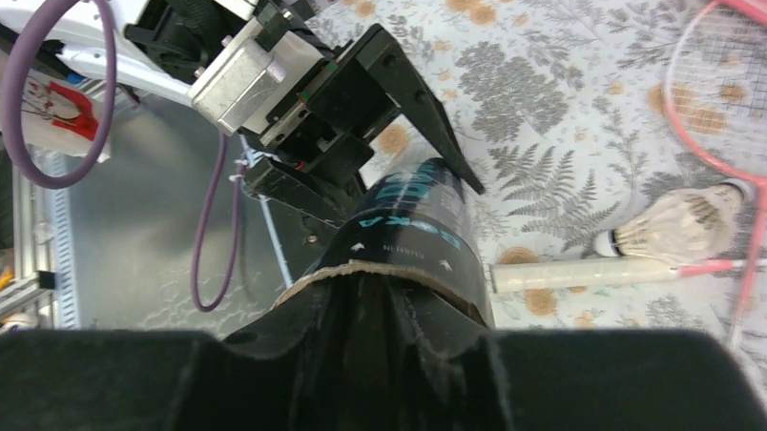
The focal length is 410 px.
Can you confirm the pale racket handle lies to the right of the end effector? Answer yes or no.
yes
Give me the fingertip distance to the white shuttlecock. (Unit: cm) Just the number.
32.8
What's the approach-axis offset to the pale racket handle from the fingertips? (Unit: cm) Just the number.
12.1
